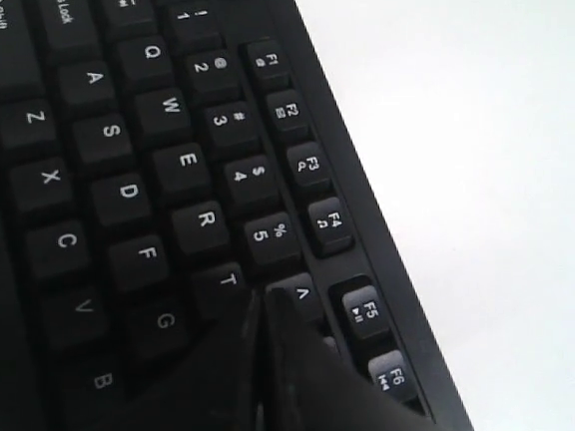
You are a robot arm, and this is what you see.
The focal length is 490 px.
Q: Wrist camera view: which way, up or down, to aim the gripper at the keyboard at (x=148, y=162)?
A: up
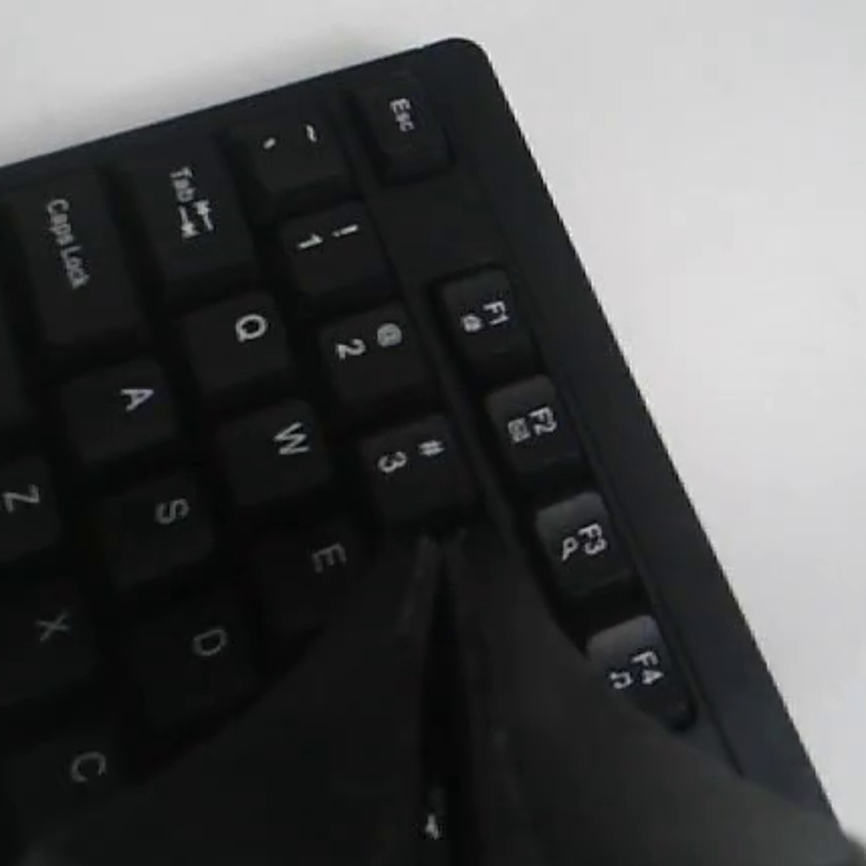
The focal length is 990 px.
Q: Wrist camera view: which way, up or down, to aim the gripper at the keyboard at (x=126, y=390)?
A: up
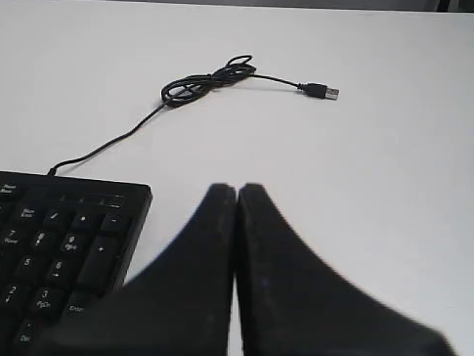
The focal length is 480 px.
Q: Wrist camera view: which way, up or down, to aim the gripper at the keyboard at (x=21, y=250)?
A: down
